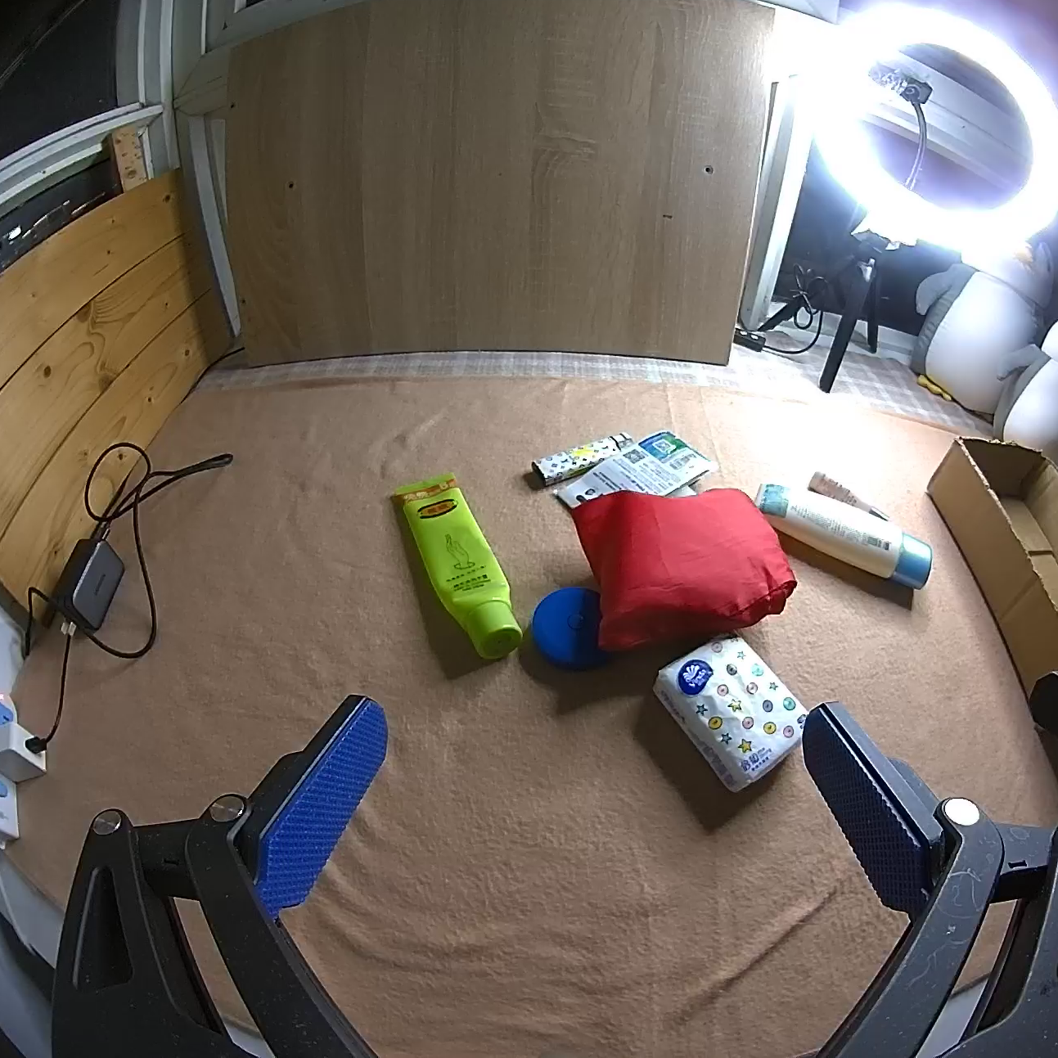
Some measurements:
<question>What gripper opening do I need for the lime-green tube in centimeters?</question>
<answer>4.2</answer>
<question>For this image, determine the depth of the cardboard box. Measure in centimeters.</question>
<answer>40.1</answer>
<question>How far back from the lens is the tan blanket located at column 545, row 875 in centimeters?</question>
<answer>20.5</answer>
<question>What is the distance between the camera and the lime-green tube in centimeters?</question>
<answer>30.4</answer>
